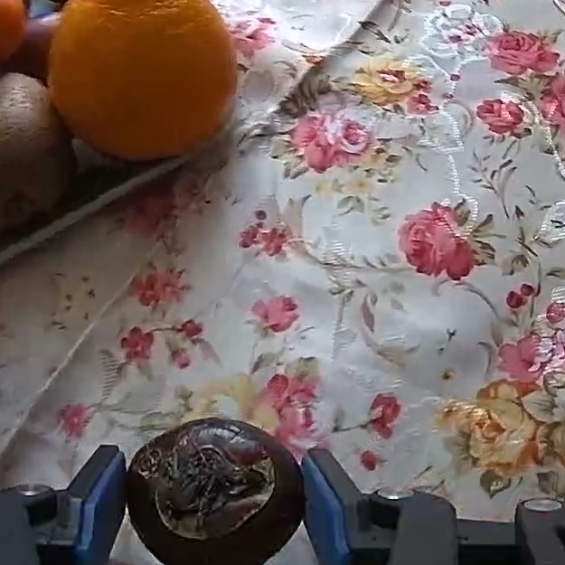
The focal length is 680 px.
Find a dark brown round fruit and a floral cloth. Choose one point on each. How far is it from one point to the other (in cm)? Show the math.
Dark brown round fruit: at (214, 490), depth ≈ 12.3 cm
Floral cloth: at (561, 201), depth ≈ 19.4 cm
Gap in the image plane ≈ 12.9 cm
Depth gap = 19.4 - 12.3 = 7.1 cm
Straight-line distance = sqrt(gap in the image plane^2 + depth gap^2) = sqrt(12.9^2 + 7.1^2) = 14.7 cm
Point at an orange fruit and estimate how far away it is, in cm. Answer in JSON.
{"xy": [145, 61], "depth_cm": 20.2}
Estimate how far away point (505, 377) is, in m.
0.179
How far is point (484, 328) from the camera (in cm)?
18.5
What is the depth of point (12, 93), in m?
0.219
